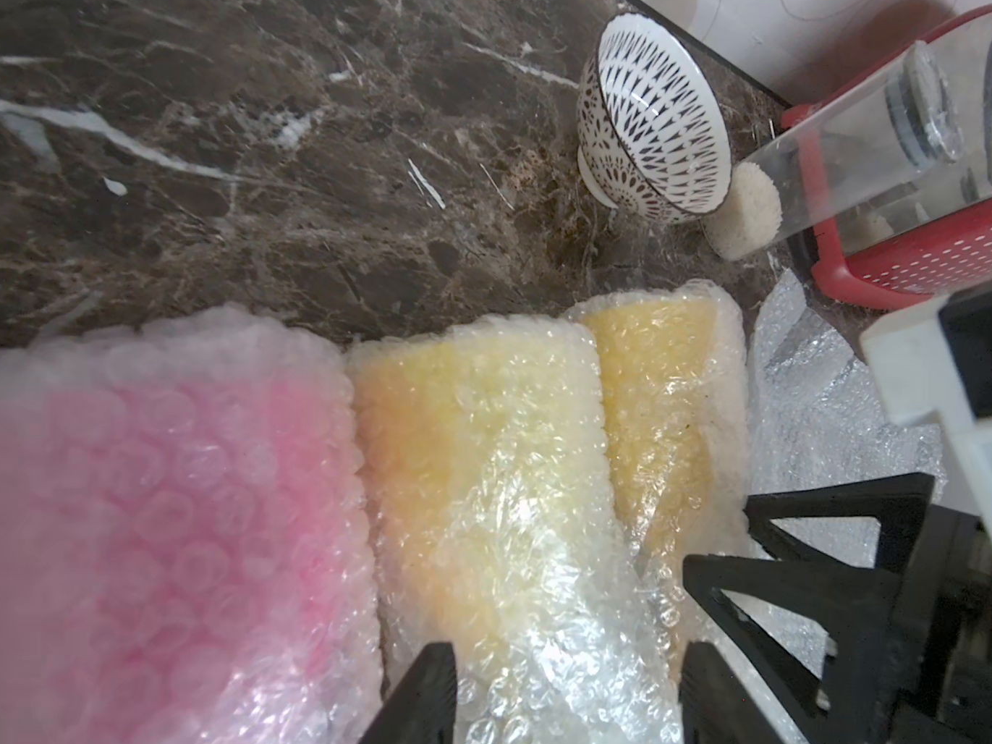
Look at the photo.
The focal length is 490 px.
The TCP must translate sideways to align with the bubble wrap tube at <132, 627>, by 8.4cm left.
